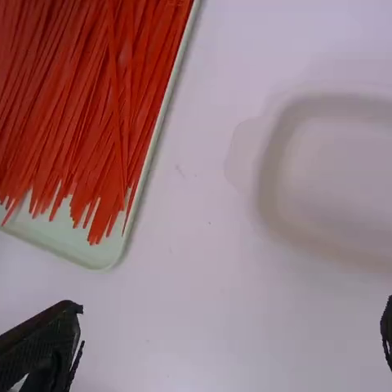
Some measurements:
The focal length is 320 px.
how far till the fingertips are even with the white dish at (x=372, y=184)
0.188 m.
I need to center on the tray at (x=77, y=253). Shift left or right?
Left.
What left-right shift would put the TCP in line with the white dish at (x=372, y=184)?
Right: 0.123 m.
